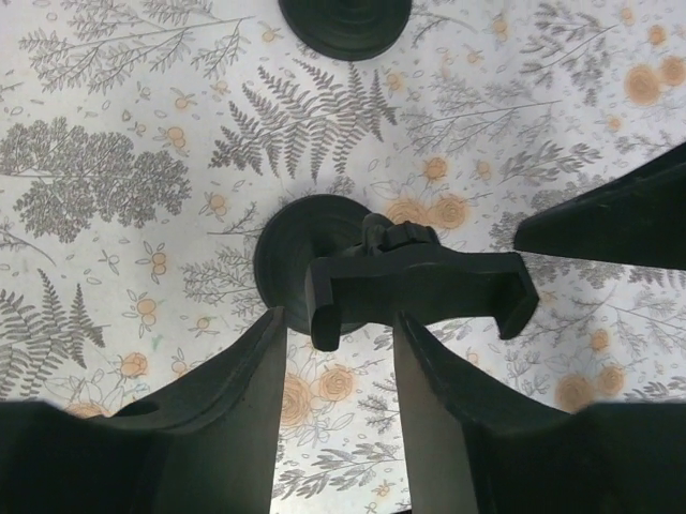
Prompt: Tell me if the spot at [28, 326] is beyond 60 cm from the camera. Answer yes or no.
Response: No.

Prompt: Tell me if the spot at [187, 351] is beyond 20 cm from the camera. Answer yes or no.
Response: Yes.

Prompt: Tell me if the spot at [567, 356] is beyond 20 cm from the camera. Answer yes or no.
Response: Yes.

Prompt: Tell me if the spot at [449, 268] is beyond 8 cm from the camera. Answer yes or no.
Response: Yes.

